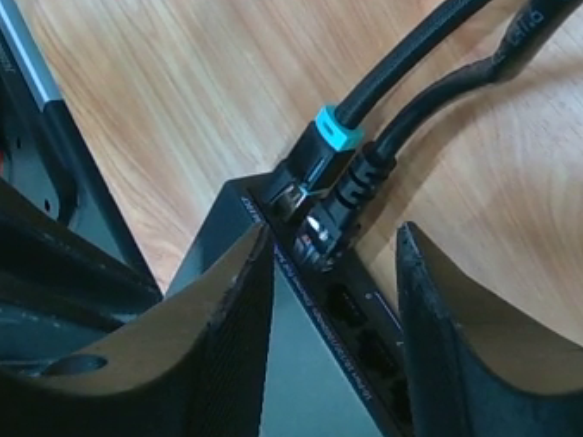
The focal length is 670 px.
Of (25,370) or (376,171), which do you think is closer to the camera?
(376,171)

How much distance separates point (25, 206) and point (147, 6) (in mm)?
99

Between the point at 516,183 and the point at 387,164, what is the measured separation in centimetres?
2.9

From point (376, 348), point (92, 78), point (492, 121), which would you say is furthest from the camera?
point (92, 78)

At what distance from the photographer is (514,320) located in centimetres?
9.1

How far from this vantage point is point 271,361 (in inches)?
7.15

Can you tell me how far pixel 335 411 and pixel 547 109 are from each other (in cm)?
8.6

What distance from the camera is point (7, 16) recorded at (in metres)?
0.346

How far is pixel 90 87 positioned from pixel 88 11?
32mm

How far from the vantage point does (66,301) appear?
17.7cm

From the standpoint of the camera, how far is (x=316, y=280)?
172 mm

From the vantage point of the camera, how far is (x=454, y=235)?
156 mm

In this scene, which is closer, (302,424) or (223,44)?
(302,424)

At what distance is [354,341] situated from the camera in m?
0.166

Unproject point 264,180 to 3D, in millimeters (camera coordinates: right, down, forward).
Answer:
(-7, -10, 178)

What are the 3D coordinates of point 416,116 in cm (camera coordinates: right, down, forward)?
(2.7, -2.2, 14.4)

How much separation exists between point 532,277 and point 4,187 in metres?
0.130

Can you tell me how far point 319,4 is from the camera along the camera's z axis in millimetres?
174

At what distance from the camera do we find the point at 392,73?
0.143 meters

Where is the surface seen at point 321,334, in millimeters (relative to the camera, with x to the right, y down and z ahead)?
(8, 27, 164)

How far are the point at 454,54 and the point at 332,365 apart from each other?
0.078m

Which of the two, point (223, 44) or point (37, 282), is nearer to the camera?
point (37, 282)

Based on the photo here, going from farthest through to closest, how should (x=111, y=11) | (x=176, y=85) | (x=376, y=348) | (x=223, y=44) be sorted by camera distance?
(x=111, y=11) > (x=176, y=85) > (x=223, y=44) > (x=376, y=348)
